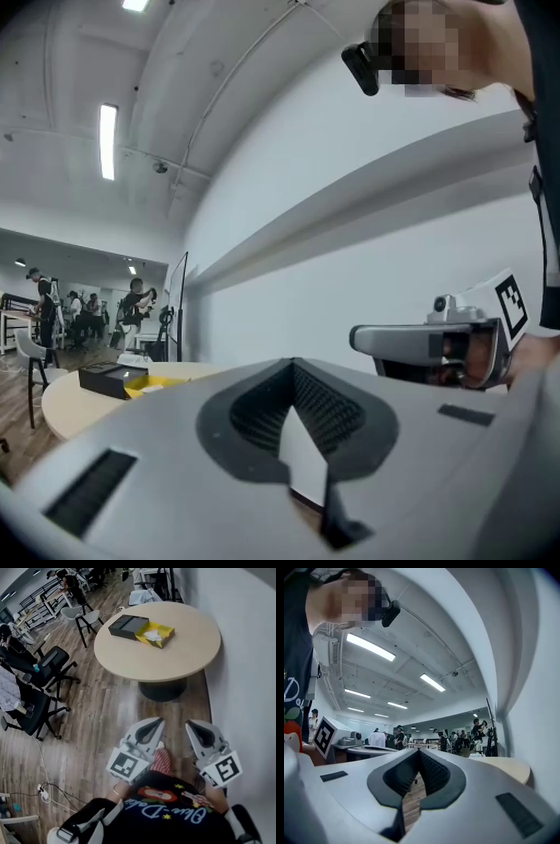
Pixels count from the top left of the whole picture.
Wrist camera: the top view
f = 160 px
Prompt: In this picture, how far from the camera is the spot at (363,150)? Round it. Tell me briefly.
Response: That's 0.4 m.

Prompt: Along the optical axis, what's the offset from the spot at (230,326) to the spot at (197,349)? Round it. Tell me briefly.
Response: That's about 0.6 m.

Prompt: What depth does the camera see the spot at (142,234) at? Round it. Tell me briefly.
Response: I'd estimate 2.7 m.

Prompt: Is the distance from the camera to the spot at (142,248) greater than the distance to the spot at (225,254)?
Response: yep

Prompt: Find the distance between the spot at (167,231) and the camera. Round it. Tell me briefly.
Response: It's roughly 3.1 m from the lens.

